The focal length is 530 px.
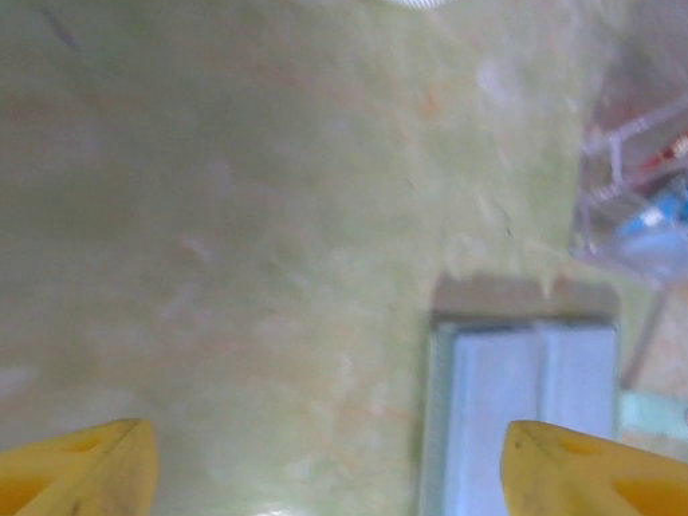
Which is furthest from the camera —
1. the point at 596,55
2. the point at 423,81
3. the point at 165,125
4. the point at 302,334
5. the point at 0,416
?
the point at 596,55

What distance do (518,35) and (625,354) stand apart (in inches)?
7.69

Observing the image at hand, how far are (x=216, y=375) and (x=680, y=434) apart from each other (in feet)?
0.884

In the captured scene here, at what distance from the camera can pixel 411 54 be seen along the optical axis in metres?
0.200

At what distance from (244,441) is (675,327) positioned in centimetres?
32.5

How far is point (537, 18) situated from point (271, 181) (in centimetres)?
17.3

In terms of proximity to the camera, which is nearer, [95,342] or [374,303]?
[95,342]

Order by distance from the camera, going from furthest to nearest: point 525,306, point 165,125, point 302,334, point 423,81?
point 525,306
point 423,81
point 302,334
point 165,125

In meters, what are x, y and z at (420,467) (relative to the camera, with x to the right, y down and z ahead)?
(0.030, 0.082, 0.208)

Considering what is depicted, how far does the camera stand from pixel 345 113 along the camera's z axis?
7.14 inches

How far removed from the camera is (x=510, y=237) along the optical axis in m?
0.243

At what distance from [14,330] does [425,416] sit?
0.488 ft

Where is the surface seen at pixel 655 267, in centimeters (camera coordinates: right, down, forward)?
(17.9, 0.5, 30.8)

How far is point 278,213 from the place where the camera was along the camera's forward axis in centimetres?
16.5

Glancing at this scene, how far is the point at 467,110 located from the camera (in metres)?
0.222

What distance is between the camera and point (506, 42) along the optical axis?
0.238 m

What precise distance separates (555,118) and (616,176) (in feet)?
0.145

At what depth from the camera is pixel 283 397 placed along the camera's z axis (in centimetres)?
16.8

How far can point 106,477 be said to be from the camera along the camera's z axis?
0.073 m

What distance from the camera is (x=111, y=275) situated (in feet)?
0.439

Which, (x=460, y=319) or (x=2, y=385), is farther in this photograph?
(x=460, y=319)

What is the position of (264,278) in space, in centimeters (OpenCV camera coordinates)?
(-2.5, 0.6, 16.3)
